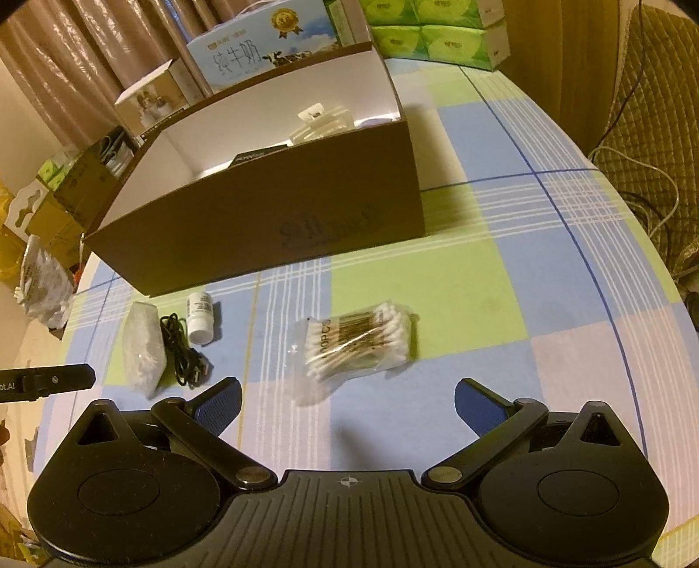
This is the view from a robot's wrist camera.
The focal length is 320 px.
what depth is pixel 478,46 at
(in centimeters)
Pixel 478,46 sits about 39.0cm away.
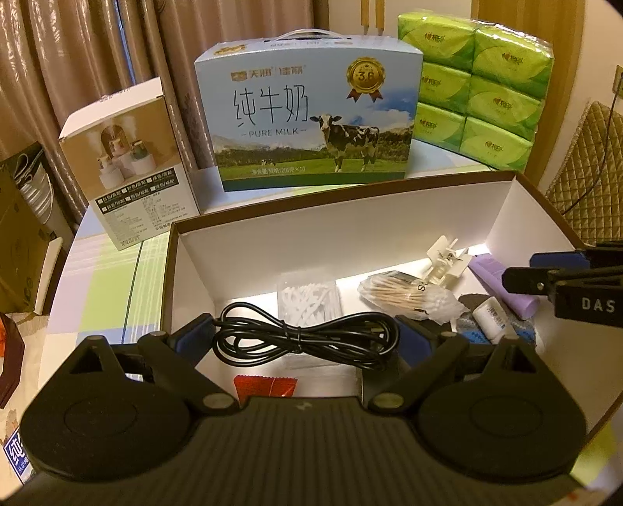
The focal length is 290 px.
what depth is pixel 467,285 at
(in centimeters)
Pixel 467,285 sits about 29.2cm away.
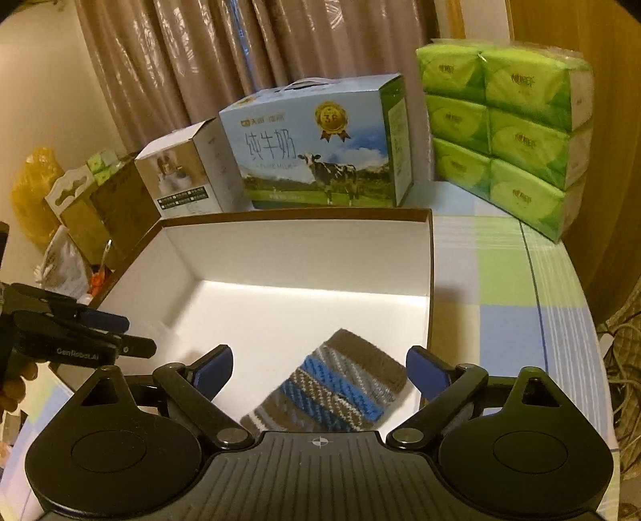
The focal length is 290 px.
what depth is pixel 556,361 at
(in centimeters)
Pixel 556,361 sits about 22.8cm away.
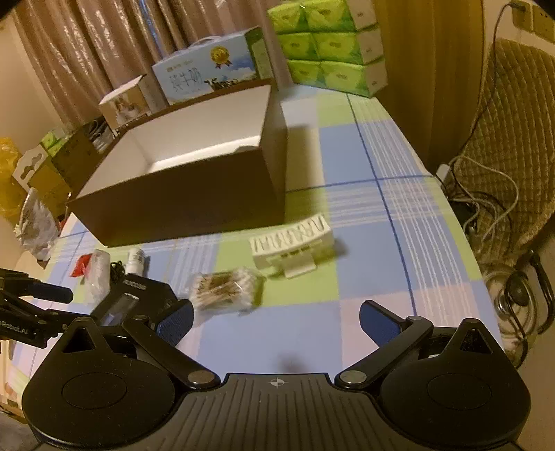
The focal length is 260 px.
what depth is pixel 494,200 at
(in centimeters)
Pixel 494,200 sits about 58.7cm away.
